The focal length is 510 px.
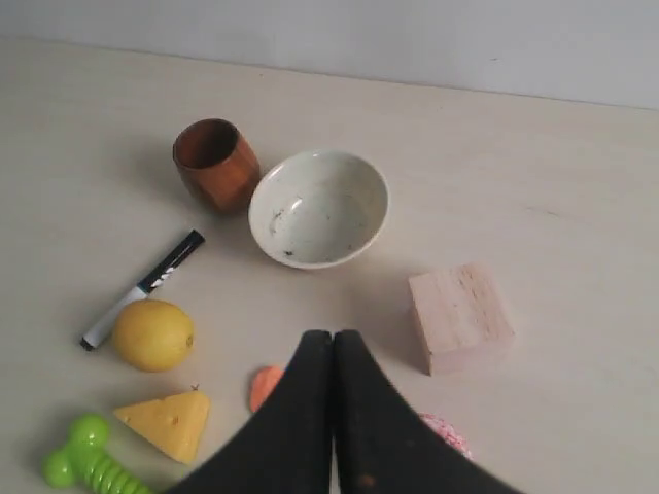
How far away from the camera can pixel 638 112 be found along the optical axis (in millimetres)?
510

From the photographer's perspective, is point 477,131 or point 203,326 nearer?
point 203,326

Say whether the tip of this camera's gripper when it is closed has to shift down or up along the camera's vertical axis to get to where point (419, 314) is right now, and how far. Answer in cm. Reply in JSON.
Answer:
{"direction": "down", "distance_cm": 3.1}

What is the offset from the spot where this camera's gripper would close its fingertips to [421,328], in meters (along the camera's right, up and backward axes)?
(0.067, -0.041, -0.253)

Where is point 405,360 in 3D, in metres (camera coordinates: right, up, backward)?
(0.064, -0.111, -0.419)

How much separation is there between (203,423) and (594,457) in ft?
0.961

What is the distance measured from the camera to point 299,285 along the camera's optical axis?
47.3 centimetres

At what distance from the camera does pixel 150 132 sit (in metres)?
0.621

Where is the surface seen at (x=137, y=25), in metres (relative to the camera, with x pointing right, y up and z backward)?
(-0.249, 0.264, -0.671)

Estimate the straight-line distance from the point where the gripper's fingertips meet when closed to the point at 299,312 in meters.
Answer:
0.343

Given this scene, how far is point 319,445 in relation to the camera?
7.2 cm

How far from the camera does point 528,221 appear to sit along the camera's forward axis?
46.8 centimetres

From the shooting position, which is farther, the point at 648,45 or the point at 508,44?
the point at 508,44

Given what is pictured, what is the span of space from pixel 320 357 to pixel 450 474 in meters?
0.040

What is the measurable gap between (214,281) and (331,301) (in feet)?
0.387

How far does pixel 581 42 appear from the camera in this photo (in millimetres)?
471

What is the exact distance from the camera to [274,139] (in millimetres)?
579

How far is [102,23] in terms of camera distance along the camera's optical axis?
2.273 ft

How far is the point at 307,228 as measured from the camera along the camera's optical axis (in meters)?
0.494

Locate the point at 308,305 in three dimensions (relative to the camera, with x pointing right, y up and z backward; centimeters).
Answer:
(-1.8, -7.2, -46.1)

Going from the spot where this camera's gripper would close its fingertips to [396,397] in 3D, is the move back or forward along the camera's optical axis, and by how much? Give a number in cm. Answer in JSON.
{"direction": "back", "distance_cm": 3.4}

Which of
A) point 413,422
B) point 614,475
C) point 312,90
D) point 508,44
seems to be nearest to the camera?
point 413,422

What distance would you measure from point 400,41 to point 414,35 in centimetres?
1.8

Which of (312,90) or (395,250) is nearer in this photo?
(395,250)

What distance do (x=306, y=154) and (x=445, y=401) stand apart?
0.251 metres

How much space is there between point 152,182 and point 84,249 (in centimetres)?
10.1

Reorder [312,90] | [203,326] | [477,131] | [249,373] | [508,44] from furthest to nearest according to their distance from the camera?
[312,90] > [477,131] > [508,44] > [203,326] > [249,373]
